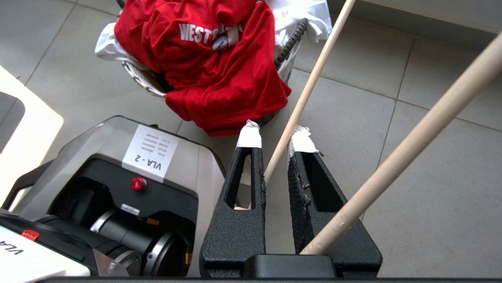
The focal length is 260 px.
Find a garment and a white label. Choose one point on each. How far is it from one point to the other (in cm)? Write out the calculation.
Garment: at (201, 40), depth ≈ 42.4 cm
White label: at (152, 146), depth ≈ 53.1 cm
Offset in the image plane ≈ 21.5 cm
Depth offset = 53.1 − 42.4 = 10.7 cm
Total distance = √(offset in the image plane² + depth offset²) = √(21.5² + 10.7²) = 24.0 cm
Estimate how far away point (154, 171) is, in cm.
51.9
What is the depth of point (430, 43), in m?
0.763
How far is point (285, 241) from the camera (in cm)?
68.7
